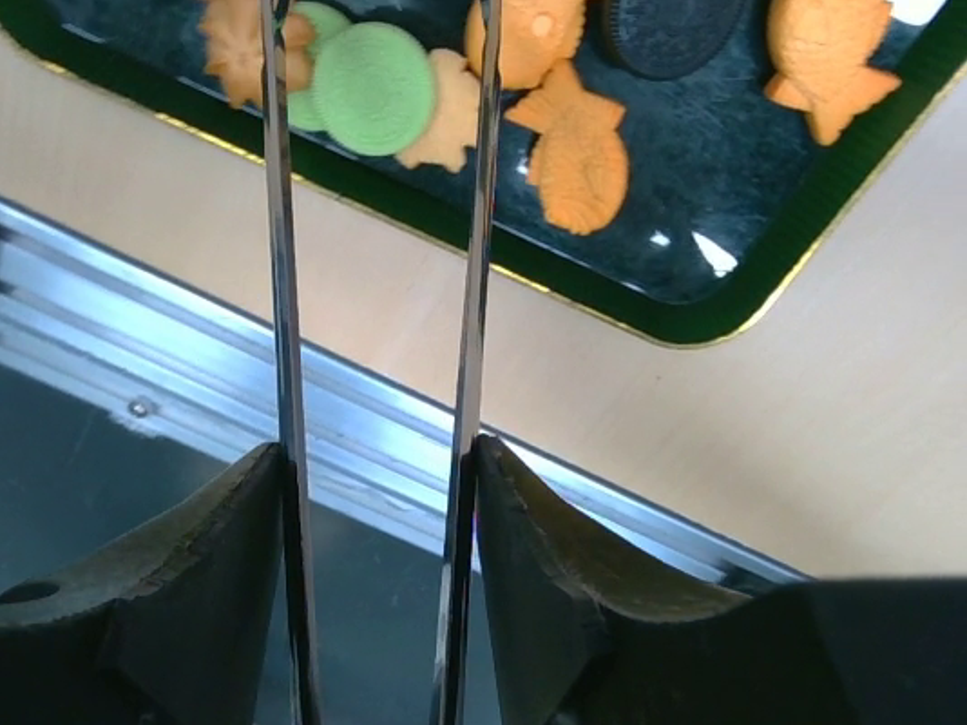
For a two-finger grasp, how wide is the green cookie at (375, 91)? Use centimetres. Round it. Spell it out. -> Four centimetres.
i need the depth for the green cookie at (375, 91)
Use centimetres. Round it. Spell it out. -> Twenty-five centimetres.
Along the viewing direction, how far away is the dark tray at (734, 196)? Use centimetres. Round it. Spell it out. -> Twenty-seven centimetres.
